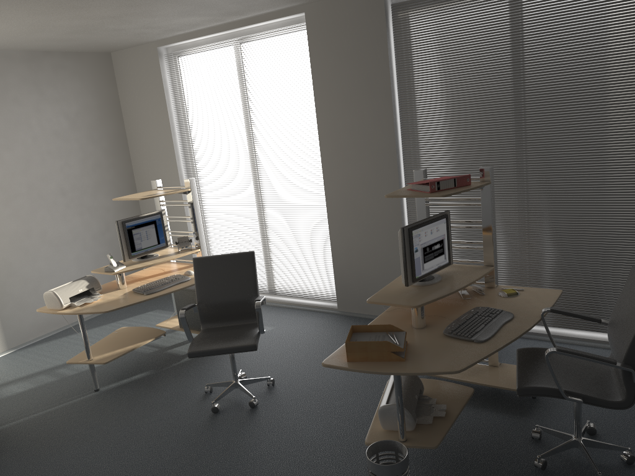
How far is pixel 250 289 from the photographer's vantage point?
4244 millimetres

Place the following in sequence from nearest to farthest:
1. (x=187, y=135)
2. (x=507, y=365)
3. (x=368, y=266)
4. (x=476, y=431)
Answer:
(x=476, y=431) → (x=507, y=365) → (x=368, y=266) → (x=187, y=135)

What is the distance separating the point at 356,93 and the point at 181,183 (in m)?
2.57

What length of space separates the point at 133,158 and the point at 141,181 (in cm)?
29

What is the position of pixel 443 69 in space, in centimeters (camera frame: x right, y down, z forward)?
(103, -138, 452)

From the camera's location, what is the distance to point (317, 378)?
4.35 m

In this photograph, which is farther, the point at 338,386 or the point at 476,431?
the point at 338,386

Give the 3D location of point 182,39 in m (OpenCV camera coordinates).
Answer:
(-1.45, -2.12, 5.88)

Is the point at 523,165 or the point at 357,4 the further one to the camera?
the point at 357,4

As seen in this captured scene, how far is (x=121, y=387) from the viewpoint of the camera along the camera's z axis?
4589 millimetres

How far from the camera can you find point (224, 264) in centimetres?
427

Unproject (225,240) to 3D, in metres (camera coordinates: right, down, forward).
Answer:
(-1.07, 0.03, 6.39)

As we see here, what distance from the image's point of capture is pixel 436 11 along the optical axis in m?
4.43

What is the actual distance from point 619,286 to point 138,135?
5336 mm

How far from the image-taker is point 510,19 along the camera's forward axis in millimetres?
4152

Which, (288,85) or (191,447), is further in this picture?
(288,85)

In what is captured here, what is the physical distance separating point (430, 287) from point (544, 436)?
1105 millimetres

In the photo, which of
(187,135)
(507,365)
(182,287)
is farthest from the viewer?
(187,135)

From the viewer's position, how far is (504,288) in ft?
12.2

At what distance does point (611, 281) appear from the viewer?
13.9 ft

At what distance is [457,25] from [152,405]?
3.82 m

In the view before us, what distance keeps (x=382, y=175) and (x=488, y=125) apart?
102 cm

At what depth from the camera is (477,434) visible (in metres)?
3.40
